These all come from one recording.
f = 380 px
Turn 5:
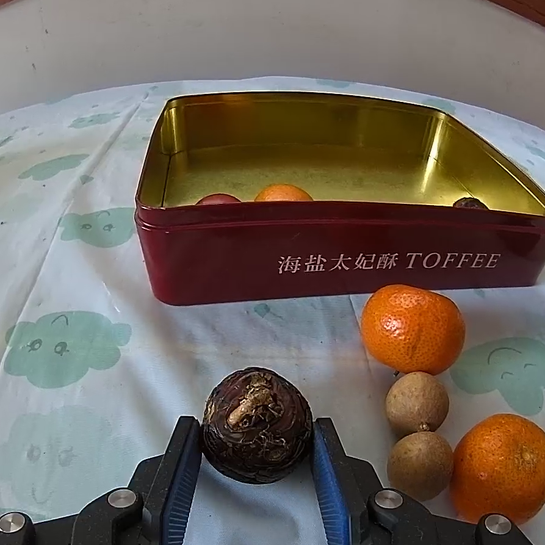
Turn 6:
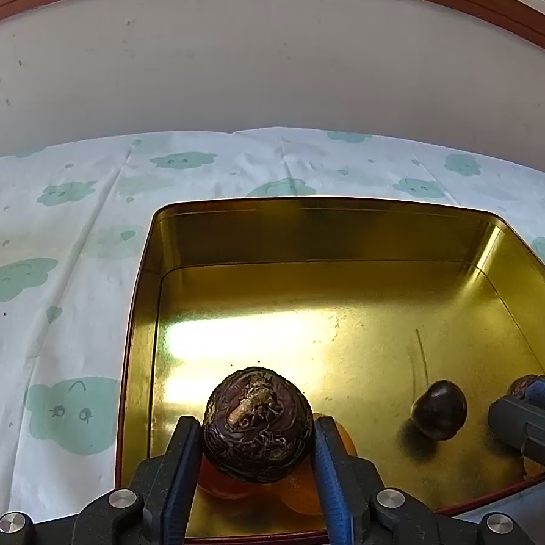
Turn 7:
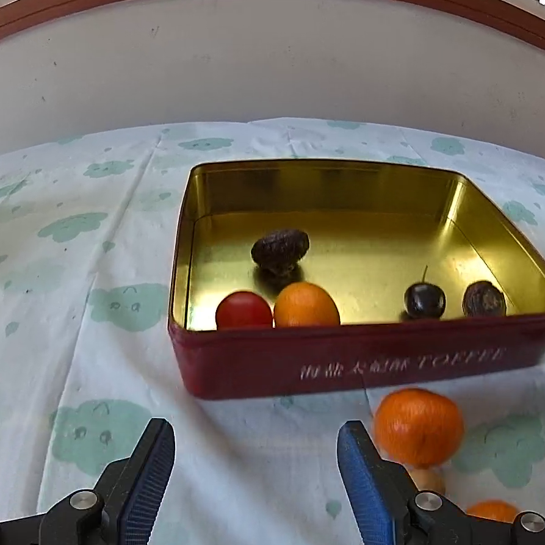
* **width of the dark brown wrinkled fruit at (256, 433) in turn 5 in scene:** 3.4 cm
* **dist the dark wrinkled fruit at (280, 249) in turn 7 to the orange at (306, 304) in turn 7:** 5.7 cm
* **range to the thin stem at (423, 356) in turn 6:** 19.9 cm
